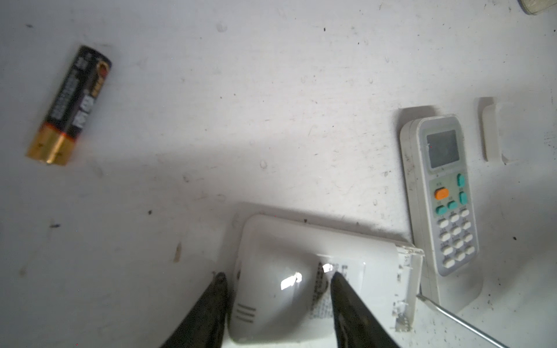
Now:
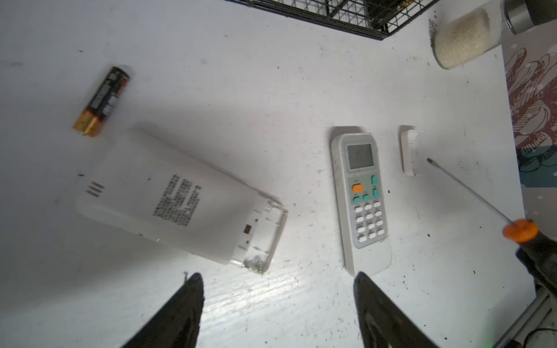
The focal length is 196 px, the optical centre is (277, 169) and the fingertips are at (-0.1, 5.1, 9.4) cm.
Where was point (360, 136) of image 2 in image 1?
[441, 120]
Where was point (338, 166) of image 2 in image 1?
[415, 166]
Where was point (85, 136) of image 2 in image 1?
[51, 166]
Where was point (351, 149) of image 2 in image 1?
[431, 139]
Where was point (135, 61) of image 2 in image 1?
[117, 36]
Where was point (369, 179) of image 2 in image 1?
[455, 180]
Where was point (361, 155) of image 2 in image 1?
[444, 146]
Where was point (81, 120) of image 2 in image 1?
[38, 142]
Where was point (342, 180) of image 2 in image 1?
[421, 184]
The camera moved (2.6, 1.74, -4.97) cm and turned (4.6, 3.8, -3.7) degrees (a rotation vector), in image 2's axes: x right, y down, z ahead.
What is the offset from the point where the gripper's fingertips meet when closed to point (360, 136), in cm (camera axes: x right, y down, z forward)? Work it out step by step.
In image 1: (441, 120)
Lens distortion: small
Without the rotation = (441, 120) rotated by (-4.6, -3.8, 3.7) degrees = (420, 148)
Shift in x = 420 - 360 = 60 px
Pixels from centre = 420 - 277 = 143 px
Depth = (focal length * move right - pixels from centre * move ahead) / shift = (196 * 2.6 - 143 * (-4.97)) / 60 = (509.6 - (-710.71)) / 60 = 1220.31 / 60 = 20.3 cm
Right of the camera ~ 8.6 cm
Down from the camera ~ -3.2 cm
Offset = (right, down, depth) - fingertips = (8.6, -3.2, 20.3) - (-0.1, 5.1, 9.4) = (8.7, -8.3, 10.9) cm
Is that point where the fingertips would close? no
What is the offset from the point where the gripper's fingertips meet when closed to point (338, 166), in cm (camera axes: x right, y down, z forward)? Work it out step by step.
In image 1: (415, 166)
Lens distortion: small
Without the rotation = (415, 166) rotated by (-4.6, -3.8, 3.7) degrees = (396, 190)
Shift in x = 396 - 338 = 58 px
Pixels from centre = 396 - 277 = 119 px
Depth = (focal length * move right - pixels from centre * move ahead) / shift = (196 * 2.6 - 119 * (-4.97)) / 58 = (509.6 - (-591.43)) / 58 = 1101.03 / 58 = 19.0 cm
Right of the camera = (x - centre x) * depth / focal length = (338 - 277) * 19.0 / 196 = 5.9 cm
Down from the camera = (y - centre y) * depth / focal length = (166 - 169) * 19.0 / 196 = -0.3 cm
Offset = (right, down, depth) - fingertips = (5.9, -0.3, 19.0) - (-0.1, 5.1, 9.4) = (6.0, -5.4, 9.6) cm
Is that point where the fingertips would close? no
